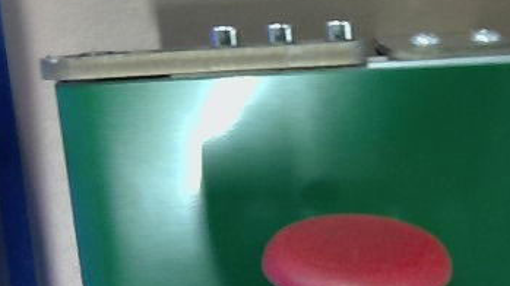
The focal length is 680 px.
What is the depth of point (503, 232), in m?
0.171
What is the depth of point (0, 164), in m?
0.243
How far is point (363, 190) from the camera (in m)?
0.169
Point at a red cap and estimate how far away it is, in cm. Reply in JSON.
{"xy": [358, 267], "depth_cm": 13.4}
